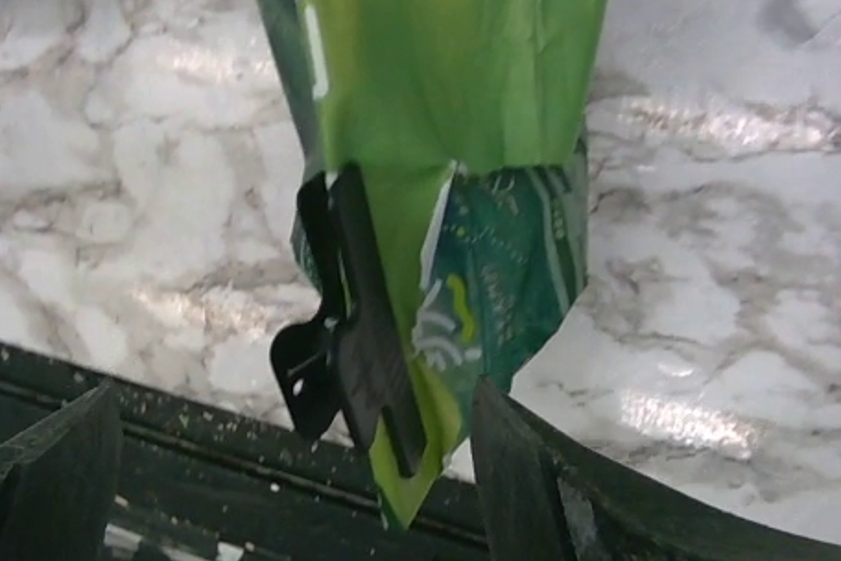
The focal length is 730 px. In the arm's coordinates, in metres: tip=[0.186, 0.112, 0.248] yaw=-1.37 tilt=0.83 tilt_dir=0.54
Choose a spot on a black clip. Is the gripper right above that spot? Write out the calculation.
Black clip: at (347, 327)
Spot straight below the gripper: (348, 366)
Gap right in the image ~ -0.002 m
Gap up in the image ~ 0.009 m
Image right, in the arm's axes = (cos(yaw), sin(yaw)) = (cos(-1.37), sin(-1.37)) = (0.199, -0.980)
Image up, in the arm's axes = (-sin(yaw), cos(yaw)) = (0.980, 0.199)
Move = gap right * image right + gap up * image up = -0.002 * (0.199, -0.980) + 0.009 * (0.980, 0.199) = (0.008, 0.004) m
Target = tip + move = (0.186, 0.112) + (0.008, 0.004) = (0.194, 0.116) m
Distance to move = sqrt(0.008**2 + 0.004**2) = 0.009 m
Lined up (within 0.02 m)? 0.009 < 0.02, so yes
